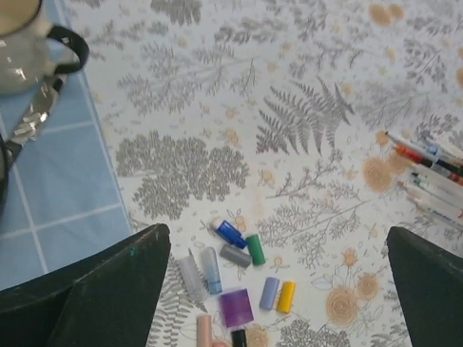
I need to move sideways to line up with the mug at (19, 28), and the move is 186 mm to the left.
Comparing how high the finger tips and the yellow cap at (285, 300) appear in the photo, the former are higher.
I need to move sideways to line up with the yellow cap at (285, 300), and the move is 5 mm to the right.
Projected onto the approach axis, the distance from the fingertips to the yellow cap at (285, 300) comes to 71 mm.
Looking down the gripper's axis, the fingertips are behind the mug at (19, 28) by 172 mm.
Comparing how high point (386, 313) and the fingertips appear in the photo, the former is lower.
